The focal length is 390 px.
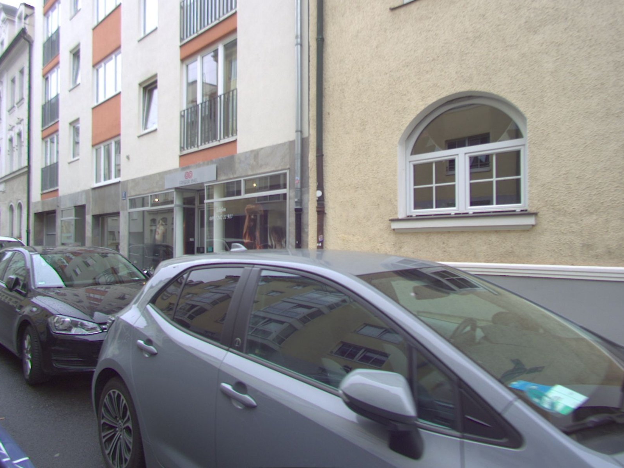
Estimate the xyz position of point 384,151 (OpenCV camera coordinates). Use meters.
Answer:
(1.11, -1.23, 6.00)

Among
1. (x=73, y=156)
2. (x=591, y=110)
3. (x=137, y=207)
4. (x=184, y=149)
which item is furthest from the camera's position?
(x=73, y=156)

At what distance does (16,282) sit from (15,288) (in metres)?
0.95

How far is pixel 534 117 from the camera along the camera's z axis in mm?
4945

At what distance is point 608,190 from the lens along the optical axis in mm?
4291

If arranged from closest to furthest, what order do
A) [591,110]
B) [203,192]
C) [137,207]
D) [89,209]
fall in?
1. [591,110]
2. [203,192]
3. [137,207]
4. [89,209]

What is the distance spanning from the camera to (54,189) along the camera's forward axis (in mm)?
15874

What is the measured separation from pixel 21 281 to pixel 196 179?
16.6 ft

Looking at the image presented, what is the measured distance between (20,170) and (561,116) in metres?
22.1

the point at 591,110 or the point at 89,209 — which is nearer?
the point at 591,110

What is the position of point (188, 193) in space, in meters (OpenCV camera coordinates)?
(-3.43, -1.11, 10.70)

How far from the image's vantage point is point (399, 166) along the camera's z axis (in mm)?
5840

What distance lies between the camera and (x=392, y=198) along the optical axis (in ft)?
19.2

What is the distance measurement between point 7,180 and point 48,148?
5.77 meters

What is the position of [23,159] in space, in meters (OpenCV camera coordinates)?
(-14.82, -3.71, 19.43)

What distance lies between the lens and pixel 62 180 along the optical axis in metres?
15.1

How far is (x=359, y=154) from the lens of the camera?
627 centimetres

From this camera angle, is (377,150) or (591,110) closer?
(591,110)

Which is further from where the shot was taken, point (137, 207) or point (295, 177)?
point (137, 207)

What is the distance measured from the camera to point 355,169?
20.8ft

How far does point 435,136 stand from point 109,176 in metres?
12.1

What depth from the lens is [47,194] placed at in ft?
52.9

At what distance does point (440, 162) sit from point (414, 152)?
0.41m
